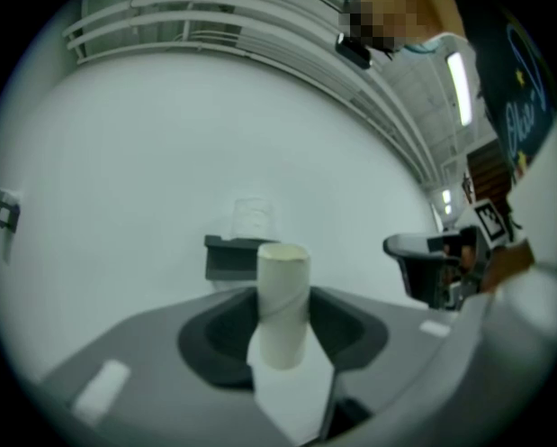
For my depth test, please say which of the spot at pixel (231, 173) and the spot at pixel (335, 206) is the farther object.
The spot at pixel (335, 206).
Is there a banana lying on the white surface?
No, there isn't.
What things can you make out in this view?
White cylinder, dark gripper fingers, grey block, clear cup-like object, metal rails, ceiling lights, dark board with writing
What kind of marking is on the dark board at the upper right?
It has handwritten-style lettering along with small yellow marks.
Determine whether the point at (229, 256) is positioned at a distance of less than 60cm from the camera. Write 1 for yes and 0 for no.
1
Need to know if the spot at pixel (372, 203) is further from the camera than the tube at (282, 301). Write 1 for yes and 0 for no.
1
